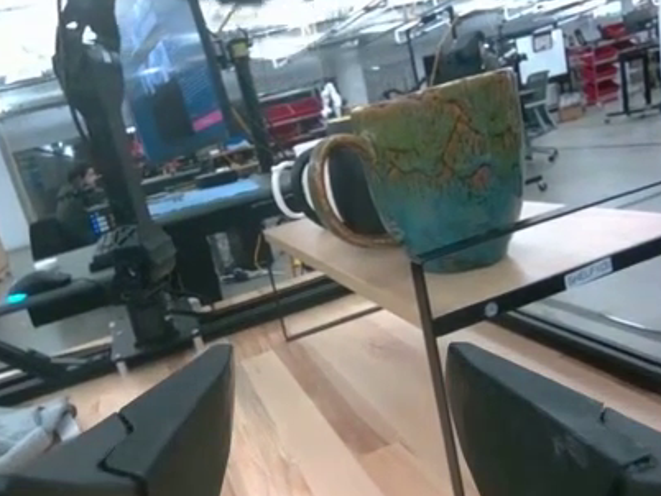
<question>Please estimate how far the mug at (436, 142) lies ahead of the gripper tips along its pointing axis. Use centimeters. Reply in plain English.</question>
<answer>To be level with the mug at (436, 142), the gripper must still advance 21.2 cm.</answer>
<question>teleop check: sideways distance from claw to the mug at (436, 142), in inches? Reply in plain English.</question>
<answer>In the left-right direction, the mug at (436, 142) is displaced from the claw by 2.8 in to the right.</answer>
